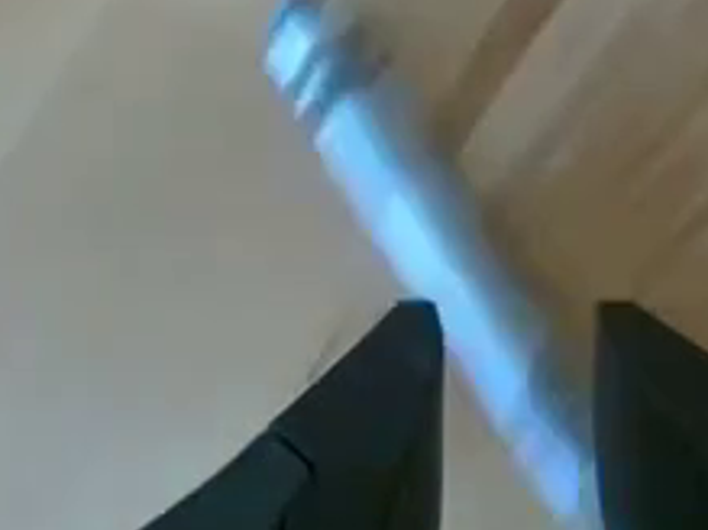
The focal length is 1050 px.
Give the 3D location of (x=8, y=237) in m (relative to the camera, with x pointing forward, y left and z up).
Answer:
(0.134, 0.043, 0.004)

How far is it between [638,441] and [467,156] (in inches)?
2.01

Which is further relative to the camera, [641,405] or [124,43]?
[124,43]

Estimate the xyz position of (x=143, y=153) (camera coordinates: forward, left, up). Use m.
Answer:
(0.130, 0.026, 0.014)

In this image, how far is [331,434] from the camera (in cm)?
7.5

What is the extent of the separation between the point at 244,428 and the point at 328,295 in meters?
0.020

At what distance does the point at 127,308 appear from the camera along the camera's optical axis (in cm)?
13.4

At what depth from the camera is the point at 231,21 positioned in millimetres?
126

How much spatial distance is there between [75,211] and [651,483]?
0.263ft

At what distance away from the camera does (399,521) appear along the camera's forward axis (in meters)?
0.065

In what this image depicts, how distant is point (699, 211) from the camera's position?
0.406ft

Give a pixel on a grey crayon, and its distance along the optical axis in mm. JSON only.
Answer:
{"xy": [425, 243], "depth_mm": 123}

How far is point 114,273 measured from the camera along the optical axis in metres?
0.133

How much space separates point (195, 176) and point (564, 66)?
0.047m

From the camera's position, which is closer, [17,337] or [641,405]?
[641,405]

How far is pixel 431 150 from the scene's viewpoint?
12.5 cm

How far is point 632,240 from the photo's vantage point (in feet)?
0.411

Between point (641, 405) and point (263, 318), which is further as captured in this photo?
point (263, 318)
